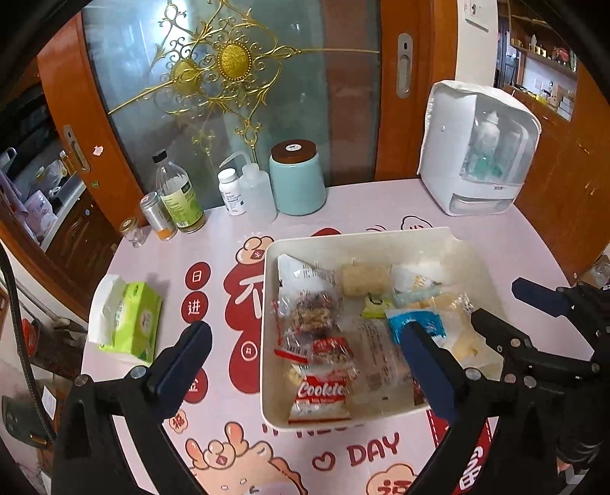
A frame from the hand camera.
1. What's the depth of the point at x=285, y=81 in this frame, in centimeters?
37.1 cm
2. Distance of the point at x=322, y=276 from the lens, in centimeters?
32.2 cm
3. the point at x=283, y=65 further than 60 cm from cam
No
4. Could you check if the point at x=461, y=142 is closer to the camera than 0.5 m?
Yes
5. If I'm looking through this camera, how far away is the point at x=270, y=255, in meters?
0.325 m
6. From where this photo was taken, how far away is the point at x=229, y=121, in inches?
16.5 in
